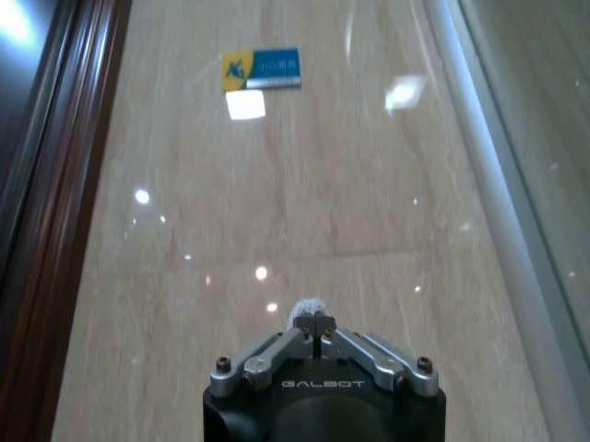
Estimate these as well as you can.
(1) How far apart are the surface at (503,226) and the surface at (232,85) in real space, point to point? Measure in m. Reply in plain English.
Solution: Roughly 0.378 m.
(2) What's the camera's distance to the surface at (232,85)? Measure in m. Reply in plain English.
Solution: It's about 0.420 m away.
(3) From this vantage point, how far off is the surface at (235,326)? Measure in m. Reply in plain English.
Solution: It's 0.309 m away.
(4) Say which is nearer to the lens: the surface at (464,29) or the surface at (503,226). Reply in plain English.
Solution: Should be the surface at (503,226).
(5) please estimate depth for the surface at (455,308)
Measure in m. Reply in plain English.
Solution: I'd estimate 0.316 m.
